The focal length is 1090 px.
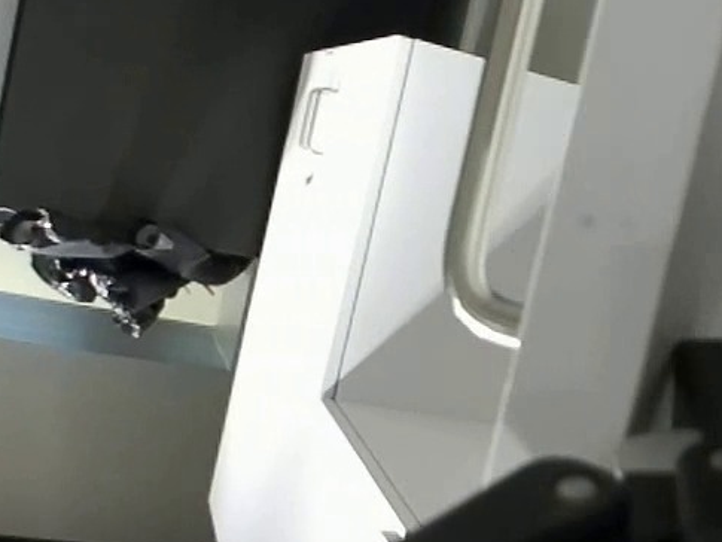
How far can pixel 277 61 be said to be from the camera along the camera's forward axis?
2128 mm

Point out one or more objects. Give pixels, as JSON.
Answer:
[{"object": "handle", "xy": [494, 155]}]

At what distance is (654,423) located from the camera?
6.35 inches

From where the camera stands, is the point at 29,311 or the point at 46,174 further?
the point at 29,311

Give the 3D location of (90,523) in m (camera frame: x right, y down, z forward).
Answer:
(-0.704, 0.671, 3.025)

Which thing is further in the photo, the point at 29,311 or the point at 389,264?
the point at 29,311

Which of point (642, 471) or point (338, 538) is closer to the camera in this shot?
point (642, 471)

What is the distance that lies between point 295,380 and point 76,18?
2.909 ft

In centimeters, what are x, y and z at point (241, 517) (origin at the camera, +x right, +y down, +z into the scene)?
(-17.9, 38.4, 173.7)

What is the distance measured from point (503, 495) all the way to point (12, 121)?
2056 millimetres

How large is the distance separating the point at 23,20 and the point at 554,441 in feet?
6.690

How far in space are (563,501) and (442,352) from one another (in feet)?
4.373

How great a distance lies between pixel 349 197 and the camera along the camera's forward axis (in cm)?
148.6

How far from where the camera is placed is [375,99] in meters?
1.451

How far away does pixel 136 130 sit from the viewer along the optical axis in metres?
2.090

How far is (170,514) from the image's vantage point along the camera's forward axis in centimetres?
304.9

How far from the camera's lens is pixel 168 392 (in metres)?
3.023

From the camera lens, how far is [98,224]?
208.8 centimetres
